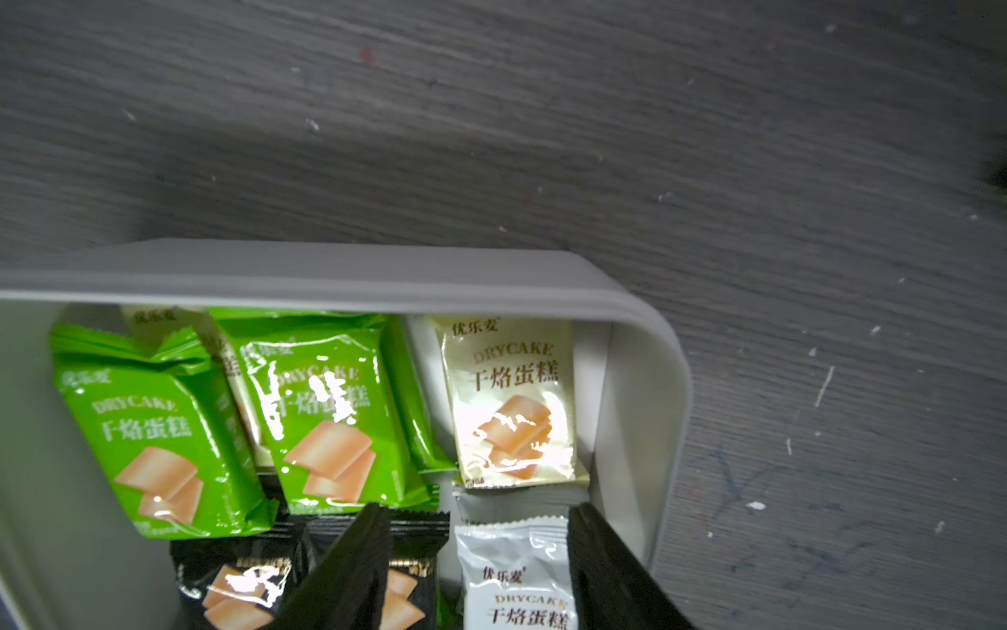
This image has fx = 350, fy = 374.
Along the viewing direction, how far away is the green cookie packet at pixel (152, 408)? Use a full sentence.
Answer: The green cookie packet at pixel (152, 408) is at a depth of 11 cm.
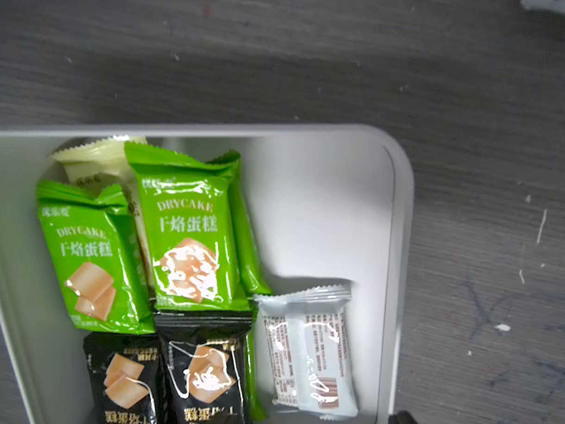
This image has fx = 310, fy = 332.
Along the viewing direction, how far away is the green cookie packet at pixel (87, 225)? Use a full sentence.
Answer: The green cookie packet at pixel (87, 225) is at a depth of 15 cm.
